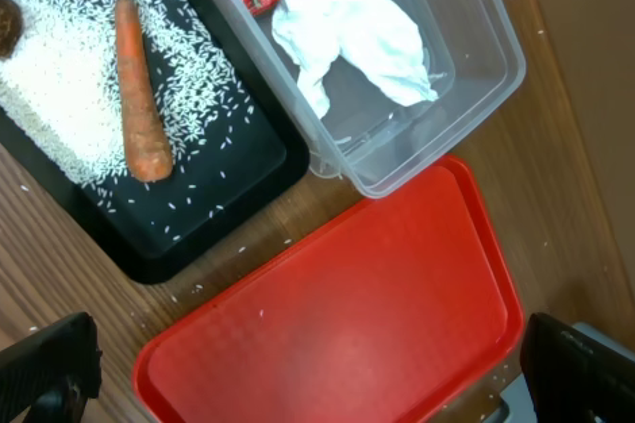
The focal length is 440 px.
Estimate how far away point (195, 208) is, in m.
0.401
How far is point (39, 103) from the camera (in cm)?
34.0
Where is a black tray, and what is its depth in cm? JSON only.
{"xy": [262, 164], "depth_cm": 41.4}
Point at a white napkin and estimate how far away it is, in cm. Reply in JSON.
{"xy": [337, 18], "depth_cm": 37.5}
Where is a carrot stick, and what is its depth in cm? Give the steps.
Pixel: (147, 158)
Edge pixels: (114, 14), (154, 180)
Apparent span = sqrt((154 - 114)^2 + (180 - 14)^2) = 171 px
Physical span ≈ 13.2 cm
Depth = focal length * physical span / apparent span = 440 * 13.2 / 171 = 34.0 cm
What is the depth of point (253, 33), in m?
0.298
